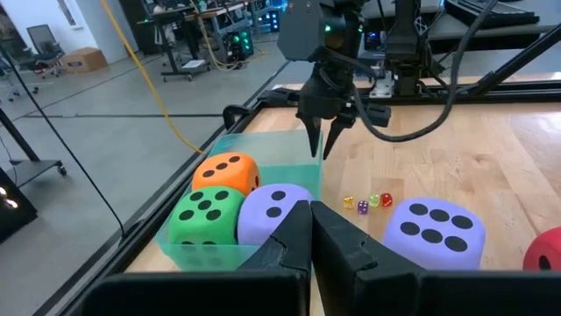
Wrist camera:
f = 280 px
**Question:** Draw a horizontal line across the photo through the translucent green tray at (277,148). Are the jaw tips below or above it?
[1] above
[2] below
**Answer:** 2

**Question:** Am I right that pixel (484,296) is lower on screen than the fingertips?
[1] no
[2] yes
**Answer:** 2

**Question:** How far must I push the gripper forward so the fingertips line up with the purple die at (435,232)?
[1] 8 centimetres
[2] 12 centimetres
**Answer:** 2

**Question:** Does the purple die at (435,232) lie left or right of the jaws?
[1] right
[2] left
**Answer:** 1

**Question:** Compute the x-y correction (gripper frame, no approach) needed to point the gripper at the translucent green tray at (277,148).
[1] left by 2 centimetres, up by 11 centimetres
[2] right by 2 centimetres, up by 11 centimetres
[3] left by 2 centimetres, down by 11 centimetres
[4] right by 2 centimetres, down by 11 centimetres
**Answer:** 3

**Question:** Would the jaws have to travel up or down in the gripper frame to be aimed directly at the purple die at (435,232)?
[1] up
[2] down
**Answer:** 2

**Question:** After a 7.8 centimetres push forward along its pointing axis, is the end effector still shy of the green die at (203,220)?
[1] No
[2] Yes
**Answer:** 2

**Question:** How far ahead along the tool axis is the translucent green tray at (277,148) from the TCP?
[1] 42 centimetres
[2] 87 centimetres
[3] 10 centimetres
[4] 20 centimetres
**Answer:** 1

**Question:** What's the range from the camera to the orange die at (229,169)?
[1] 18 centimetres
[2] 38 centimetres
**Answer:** 2

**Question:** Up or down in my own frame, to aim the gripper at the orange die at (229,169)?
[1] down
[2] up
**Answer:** 1

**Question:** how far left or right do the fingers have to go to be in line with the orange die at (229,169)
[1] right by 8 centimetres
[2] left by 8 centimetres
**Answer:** 2

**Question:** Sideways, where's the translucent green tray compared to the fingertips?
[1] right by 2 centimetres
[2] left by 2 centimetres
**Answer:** 2

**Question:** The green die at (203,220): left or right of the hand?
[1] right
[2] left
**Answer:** 2

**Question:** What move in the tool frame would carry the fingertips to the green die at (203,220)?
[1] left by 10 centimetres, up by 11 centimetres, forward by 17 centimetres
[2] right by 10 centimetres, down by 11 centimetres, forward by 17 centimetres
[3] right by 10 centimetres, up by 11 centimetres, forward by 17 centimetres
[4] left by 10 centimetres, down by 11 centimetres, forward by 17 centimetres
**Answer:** 4

